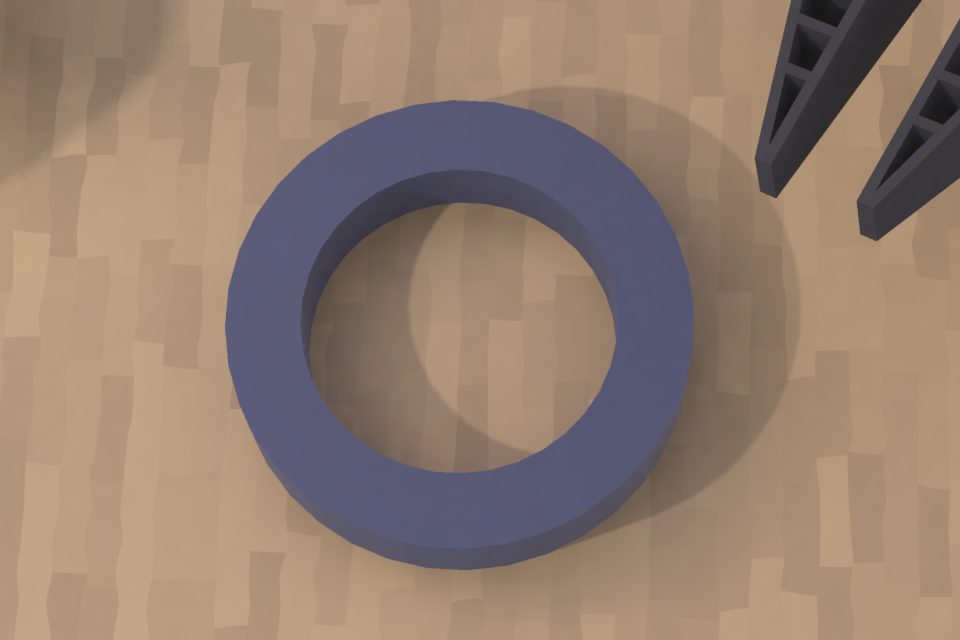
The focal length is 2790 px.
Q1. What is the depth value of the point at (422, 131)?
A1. about 26.9 inches

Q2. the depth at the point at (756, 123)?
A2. about 27.8 inches

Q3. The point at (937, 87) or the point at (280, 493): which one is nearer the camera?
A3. the point at (937, 87)

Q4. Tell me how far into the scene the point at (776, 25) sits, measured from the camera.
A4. about 28.1 inches

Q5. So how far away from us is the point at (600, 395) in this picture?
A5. about 26.1 inches

